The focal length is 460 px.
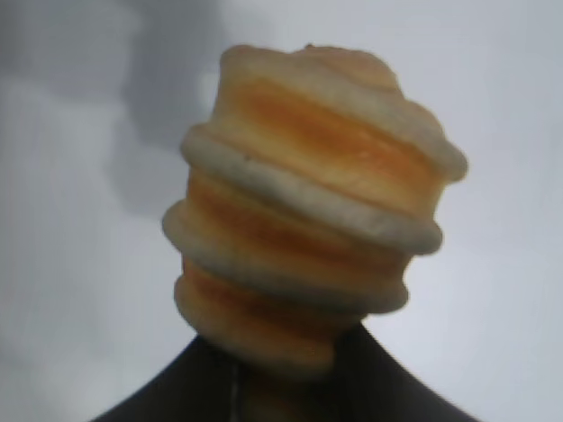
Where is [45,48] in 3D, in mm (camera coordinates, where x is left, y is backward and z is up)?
(162, -319, 112)

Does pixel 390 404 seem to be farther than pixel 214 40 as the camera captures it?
No

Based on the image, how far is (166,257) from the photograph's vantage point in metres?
0.33

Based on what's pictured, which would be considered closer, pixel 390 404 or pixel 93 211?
pixel 390 404

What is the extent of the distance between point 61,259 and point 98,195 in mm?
52

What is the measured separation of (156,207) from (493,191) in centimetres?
23.4

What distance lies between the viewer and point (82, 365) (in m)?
0.33

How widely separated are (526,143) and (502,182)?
31mm

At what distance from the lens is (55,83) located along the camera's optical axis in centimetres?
32.0

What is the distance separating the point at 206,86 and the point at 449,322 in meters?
0.23

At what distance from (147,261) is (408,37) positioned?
0.24 meters

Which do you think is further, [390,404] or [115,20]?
[115,20]

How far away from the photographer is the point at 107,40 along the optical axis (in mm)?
318

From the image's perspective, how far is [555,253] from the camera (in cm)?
32.2

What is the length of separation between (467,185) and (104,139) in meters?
0.25

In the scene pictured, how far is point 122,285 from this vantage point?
12.83 inches

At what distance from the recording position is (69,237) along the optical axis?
0.33m

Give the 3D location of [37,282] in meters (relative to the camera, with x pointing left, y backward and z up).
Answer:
(0.170, -0.327, -0.050)

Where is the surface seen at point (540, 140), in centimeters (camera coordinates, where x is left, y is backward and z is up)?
(-17.8, -31.9, 4.8)

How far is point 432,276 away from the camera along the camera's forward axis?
32.4 centimetres

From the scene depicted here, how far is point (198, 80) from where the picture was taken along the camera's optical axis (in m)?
0.32
